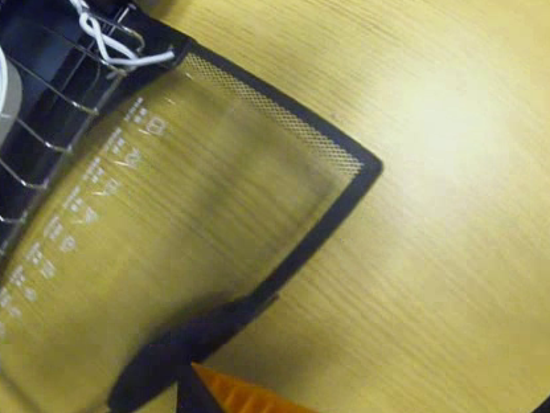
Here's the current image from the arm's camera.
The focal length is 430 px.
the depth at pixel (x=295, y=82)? roughly 22.3 cm
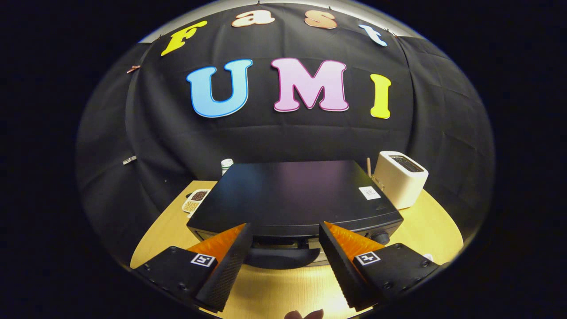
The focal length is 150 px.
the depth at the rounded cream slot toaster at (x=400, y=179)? roughly 36.4 cm
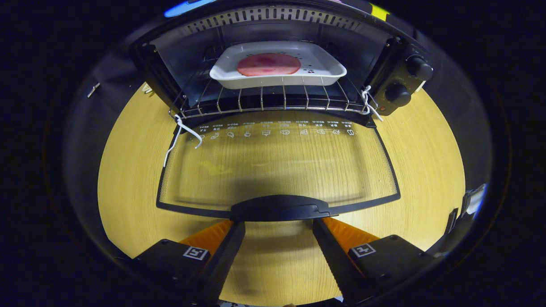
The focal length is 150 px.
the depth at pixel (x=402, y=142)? roughly 18.6 cm
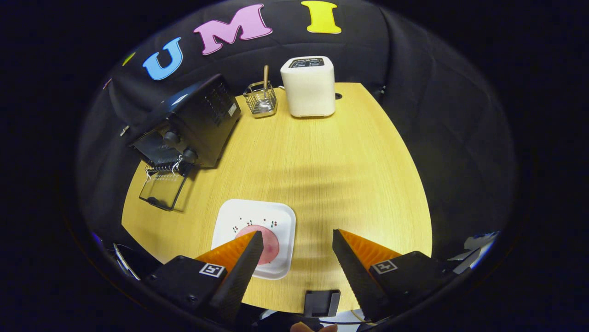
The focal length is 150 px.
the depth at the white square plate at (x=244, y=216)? roughly 25.7 cm
